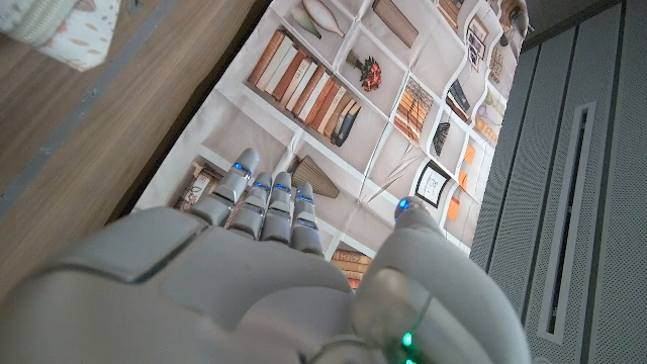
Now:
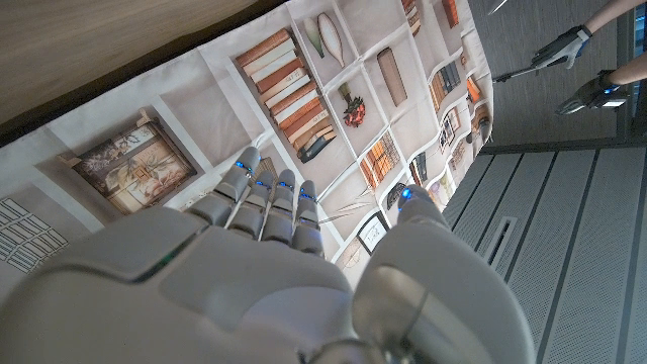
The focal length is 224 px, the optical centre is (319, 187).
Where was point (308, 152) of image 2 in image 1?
[340, 134]
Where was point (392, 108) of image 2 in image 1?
[406, 51]
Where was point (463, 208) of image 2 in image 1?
[522, 116]
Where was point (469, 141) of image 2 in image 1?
[504, 43]
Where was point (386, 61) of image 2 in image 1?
[383, 7]
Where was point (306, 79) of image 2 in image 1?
[314, 66]
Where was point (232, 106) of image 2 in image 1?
[260, 124]
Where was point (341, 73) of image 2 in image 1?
[343, 43]
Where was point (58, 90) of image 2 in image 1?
[133, 174]
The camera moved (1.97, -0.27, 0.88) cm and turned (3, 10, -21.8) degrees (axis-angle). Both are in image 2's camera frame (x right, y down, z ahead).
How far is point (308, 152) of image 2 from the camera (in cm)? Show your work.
In image 1: (340, 134)
Lens distortion: small
Corrected for the turn = (340, 134) rotated by (-3, -10, 21.8) degrees = (317, 150)
Shift in x = 317 − 308 = 9 px, too small to triangulate
Estimated depth ≈ 56.3 cm
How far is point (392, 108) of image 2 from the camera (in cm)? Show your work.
In image 1: (406, 51)
Lens distortion: small, but non-square pixels can throw off triangulation
Estimated depth ≈ 72.7 cm
